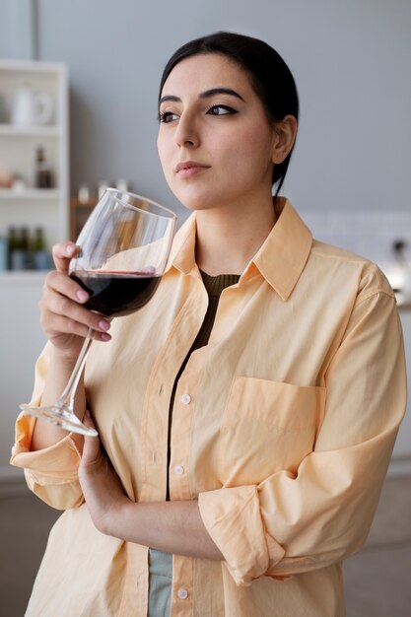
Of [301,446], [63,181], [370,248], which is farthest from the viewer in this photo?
[370,248]

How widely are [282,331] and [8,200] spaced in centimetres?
351

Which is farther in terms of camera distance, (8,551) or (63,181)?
(63,181)

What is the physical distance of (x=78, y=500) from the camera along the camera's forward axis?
4.28 ft

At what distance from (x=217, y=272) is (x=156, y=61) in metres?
3.60

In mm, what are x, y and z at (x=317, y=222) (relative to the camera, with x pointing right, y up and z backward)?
(735, 564, -4934)

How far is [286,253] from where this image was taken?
1.26 meters

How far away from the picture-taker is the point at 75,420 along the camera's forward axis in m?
0.97

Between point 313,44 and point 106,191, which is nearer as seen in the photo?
point 106,191

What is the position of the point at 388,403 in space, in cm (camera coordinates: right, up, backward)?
(28, -15, -115)

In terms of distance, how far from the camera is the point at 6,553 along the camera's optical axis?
9.22 ft

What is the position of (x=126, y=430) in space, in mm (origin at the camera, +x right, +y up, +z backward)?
(-125, -194, -1200)

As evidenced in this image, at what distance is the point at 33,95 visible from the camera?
426 cm

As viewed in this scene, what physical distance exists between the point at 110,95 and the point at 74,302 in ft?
12.4

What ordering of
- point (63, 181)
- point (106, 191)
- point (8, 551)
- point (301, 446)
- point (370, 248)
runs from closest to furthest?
point (106, 191), point (301, 446), point (8, 551), point (63, 181), point (370, 248)

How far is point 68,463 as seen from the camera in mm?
1266

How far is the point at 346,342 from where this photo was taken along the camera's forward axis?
45.6 inches

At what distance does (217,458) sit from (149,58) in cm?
386

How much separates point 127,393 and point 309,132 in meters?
3.99

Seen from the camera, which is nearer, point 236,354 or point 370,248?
point 236,354

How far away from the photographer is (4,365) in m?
3.54

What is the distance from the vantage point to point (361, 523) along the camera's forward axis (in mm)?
1142

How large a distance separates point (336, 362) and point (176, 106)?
48 cm
